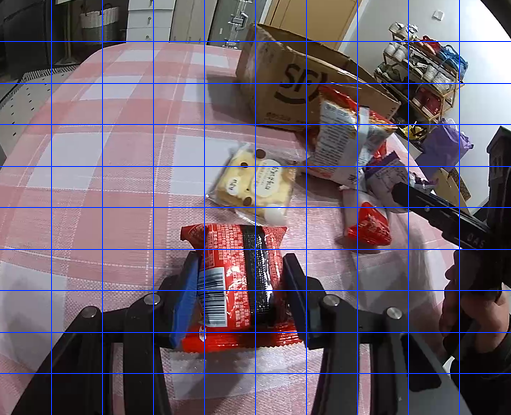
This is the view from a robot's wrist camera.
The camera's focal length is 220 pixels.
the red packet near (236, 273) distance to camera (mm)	103
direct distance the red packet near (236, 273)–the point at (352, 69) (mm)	421
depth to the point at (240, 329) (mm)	93
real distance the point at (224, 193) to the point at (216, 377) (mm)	135
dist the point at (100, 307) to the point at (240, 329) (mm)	94
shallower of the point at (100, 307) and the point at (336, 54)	point at (100, 307)
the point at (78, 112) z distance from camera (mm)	190
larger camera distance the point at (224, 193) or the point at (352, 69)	point at (352, 69)
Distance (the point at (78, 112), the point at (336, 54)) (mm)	434
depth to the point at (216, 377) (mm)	106
